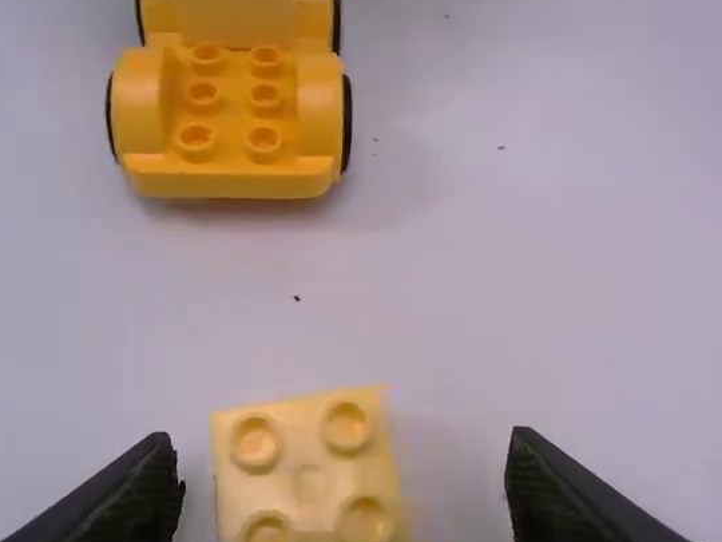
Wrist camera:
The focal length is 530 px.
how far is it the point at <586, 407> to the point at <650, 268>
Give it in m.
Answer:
0.050 metres
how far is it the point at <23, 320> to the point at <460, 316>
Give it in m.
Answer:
0.108 metres
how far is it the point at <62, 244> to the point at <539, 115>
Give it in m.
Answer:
0.155 metres
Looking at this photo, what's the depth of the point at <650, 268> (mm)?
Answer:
152 millimetres
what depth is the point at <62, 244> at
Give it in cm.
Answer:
13.4 centimetres
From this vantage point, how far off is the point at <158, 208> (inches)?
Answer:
5.6 inches
